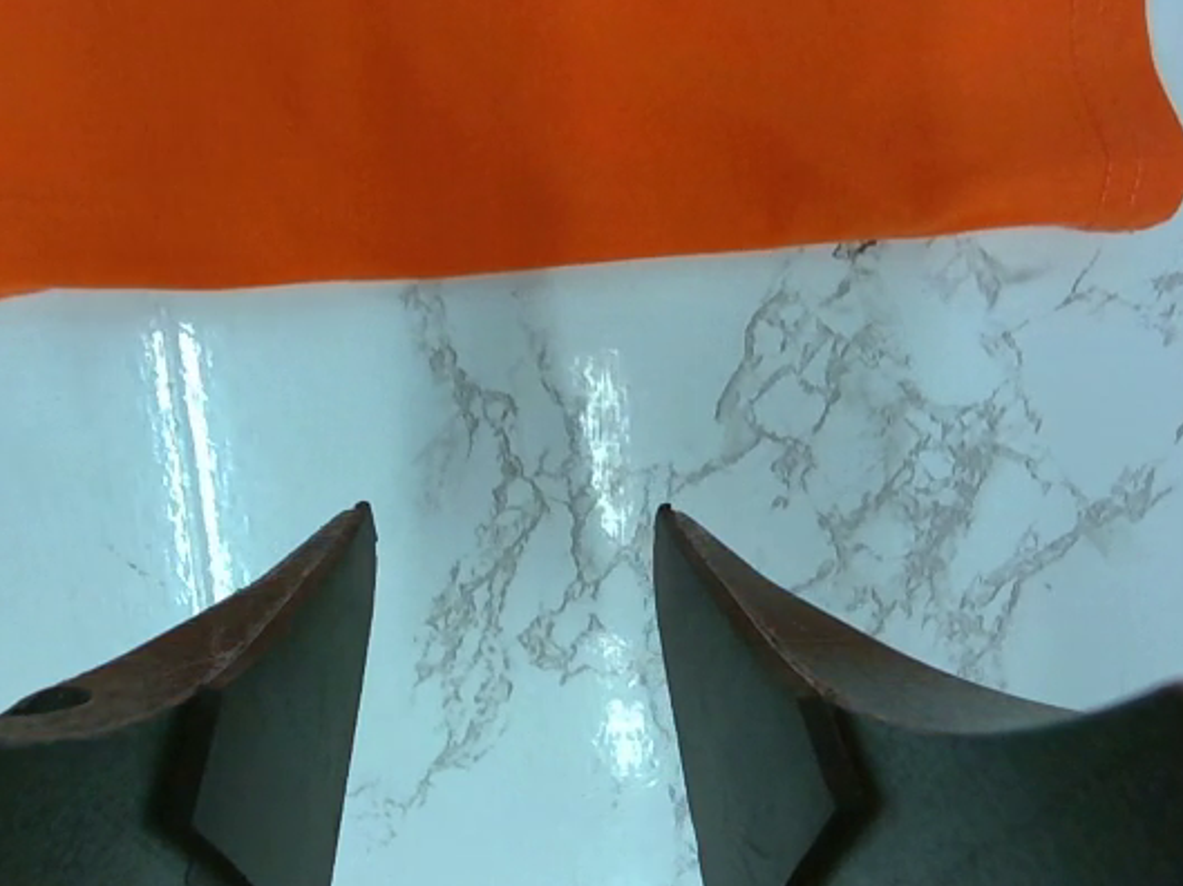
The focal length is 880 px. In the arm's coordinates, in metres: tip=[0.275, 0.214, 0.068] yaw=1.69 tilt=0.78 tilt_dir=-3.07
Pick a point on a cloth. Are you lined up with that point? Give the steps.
Cloth: pixel (92, 79)
Where the gripper would land, going straight down: (501, 479)
Offset right in the image ≈ -0.086 m
Offset up in the image ≈ 0.087 m
Image right, in the arm's axes = (cos(yaw), sin(yaw)) = (cos(1.69), sin(1.69)) = (-0.119, 0.993)
Image up, in the arm's axes = (-sin(yaw), cos(yaw)) = (-0.993, -0.119)
Move = offset right × image right + offset up × image up = -0.086 × (-0.119, 0.993) + 0.087 × (-0.993, -0.119) = (-0.076, -0.096) m
New position = tip + move = (0.275, 0.214) + (-0.076, -0.096) = (0.199, 0.118) m
Distance to move = √((-0.076)² + (-0.096)²) = 0.122 m
Lined up (within 0.02 m)? 0.122 ≥ 0.02, so no
